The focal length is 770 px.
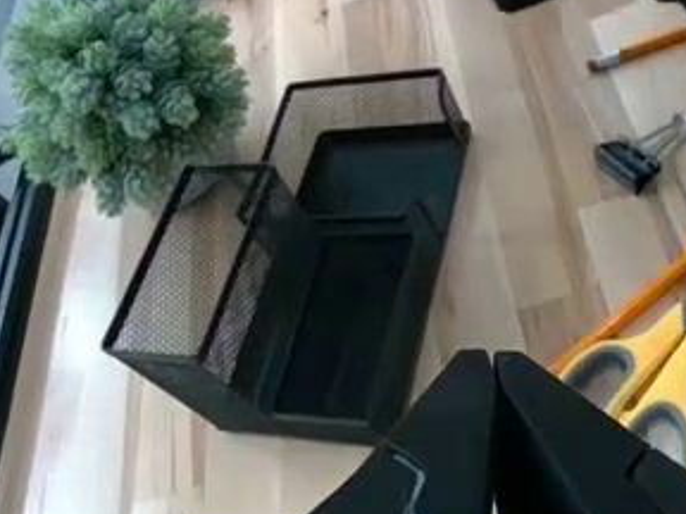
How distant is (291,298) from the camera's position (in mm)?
391

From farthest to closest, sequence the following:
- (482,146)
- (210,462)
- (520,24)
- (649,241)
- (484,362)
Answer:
(520,24) → (482,146) → (210,462) → (649,241) → (484,362)

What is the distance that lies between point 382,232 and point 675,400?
16.6 cm

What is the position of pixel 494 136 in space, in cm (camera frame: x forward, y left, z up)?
(45.5, -9.1, 7.2)

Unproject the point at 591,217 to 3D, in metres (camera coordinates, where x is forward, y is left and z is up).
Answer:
(0.395, -0.132, 0.021)

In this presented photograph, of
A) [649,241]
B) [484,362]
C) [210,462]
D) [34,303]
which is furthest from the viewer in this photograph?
[34,303]

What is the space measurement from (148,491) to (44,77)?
9.23 inches

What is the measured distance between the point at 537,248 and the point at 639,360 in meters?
0.087

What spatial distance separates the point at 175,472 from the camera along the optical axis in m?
0.419

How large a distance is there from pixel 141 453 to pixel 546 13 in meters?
0.367

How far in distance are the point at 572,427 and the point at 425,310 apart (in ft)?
1.048

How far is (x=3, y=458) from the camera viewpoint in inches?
18.78

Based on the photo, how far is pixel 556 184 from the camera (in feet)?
1.366

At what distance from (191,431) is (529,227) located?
0.701ft

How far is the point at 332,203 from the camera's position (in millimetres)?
481

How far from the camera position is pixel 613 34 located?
46.0 centimetres

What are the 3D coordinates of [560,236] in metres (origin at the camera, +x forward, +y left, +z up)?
(0.396, -0.115, 0.011)

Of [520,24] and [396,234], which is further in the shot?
[520,24]

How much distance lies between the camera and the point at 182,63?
0.454 m

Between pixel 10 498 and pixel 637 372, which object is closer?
pixel 637 372

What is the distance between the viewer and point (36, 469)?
461 millimetres

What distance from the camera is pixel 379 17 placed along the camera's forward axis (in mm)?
565

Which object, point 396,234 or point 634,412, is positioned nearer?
point 634,412
